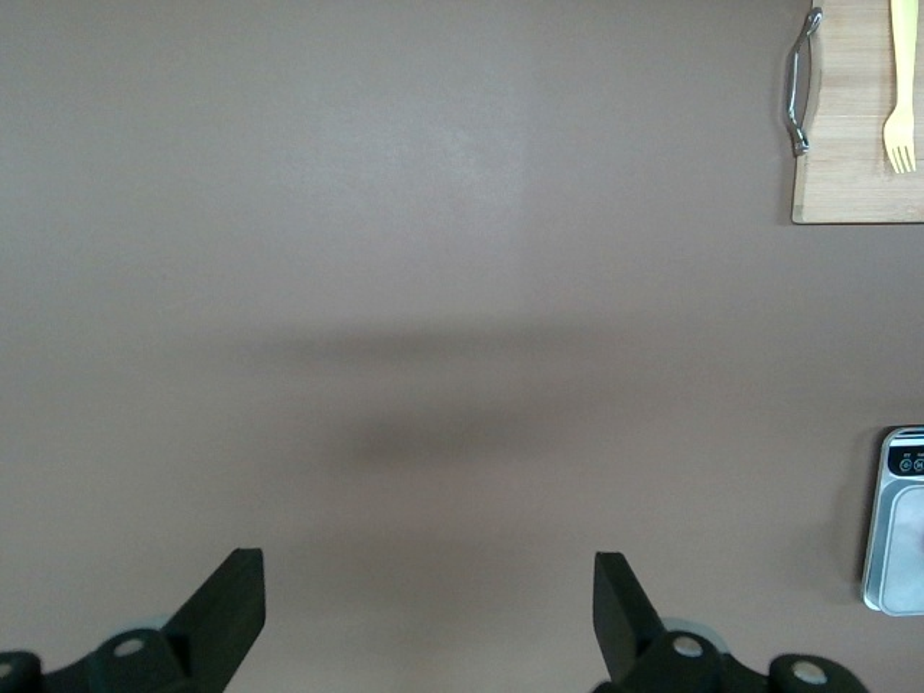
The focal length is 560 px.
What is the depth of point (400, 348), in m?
0.516
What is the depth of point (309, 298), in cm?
50.2
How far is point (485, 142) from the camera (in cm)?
48.4
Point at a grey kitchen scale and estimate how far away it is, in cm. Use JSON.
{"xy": [892, 573], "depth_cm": 56.3}
